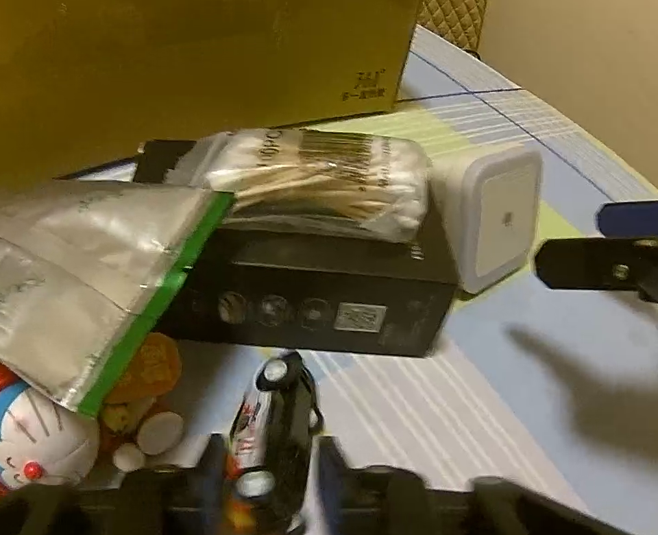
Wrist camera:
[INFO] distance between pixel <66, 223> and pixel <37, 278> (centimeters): 2
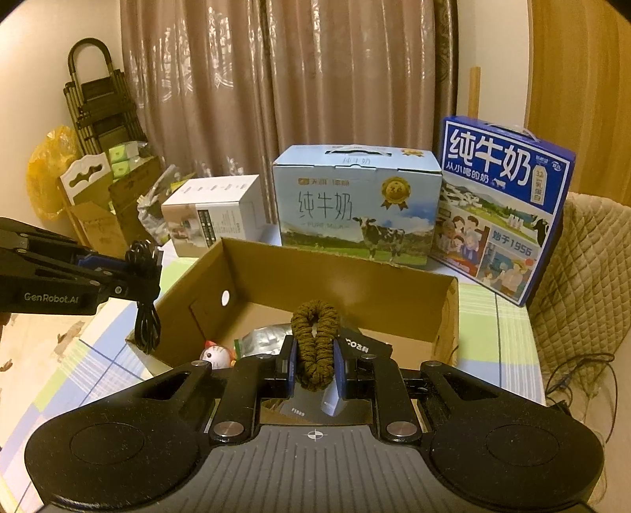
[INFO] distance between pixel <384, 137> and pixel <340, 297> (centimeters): 104
